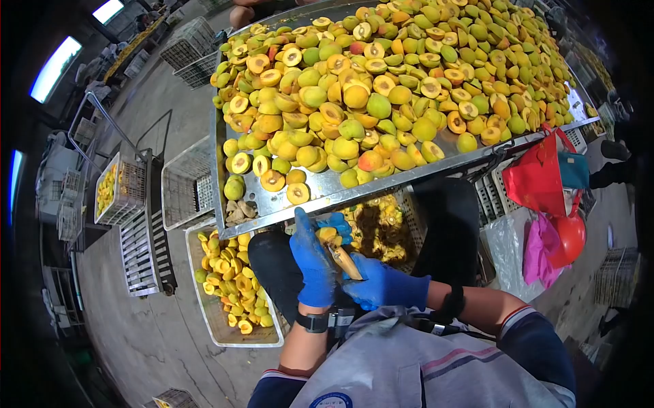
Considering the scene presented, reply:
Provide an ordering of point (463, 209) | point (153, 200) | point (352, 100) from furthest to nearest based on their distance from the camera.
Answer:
point (153, 200) → point (352, 100) → point (463, 209)

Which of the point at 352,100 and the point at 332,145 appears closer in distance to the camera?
the point at 352,100

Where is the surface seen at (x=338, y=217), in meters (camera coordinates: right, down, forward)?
(0.009, 0.017, 0.338)

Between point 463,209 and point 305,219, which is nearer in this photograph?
point 305,219

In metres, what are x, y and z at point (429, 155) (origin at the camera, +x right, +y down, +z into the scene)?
(0.240, -0.127, 0.468)

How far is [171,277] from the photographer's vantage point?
3.538 feet

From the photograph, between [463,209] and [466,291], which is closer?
[466,291]

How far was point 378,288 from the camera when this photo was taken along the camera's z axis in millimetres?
289

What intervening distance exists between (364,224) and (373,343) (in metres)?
0.600

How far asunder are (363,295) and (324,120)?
0.417 metres

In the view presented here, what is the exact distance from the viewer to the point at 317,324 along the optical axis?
0.983 ft

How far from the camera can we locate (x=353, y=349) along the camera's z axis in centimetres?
25.9

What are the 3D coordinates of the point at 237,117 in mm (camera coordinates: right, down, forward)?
(-299, -282, 570)

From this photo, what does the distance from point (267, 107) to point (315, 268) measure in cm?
41.9

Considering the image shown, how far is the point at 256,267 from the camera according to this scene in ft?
1.455

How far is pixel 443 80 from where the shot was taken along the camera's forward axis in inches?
18.54

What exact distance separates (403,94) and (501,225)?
573 mm

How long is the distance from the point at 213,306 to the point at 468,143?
1147mm

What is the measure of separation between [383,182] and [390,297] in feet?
0.902

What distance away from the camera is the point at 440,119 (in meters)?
0.494

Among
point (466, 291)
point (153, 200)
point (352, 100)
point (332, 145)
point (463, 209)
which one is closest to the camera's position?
point (466, 291)

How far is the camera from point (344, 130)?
44.8 centimetres

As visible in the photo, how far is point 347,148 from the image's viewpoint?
46.7 centimetres
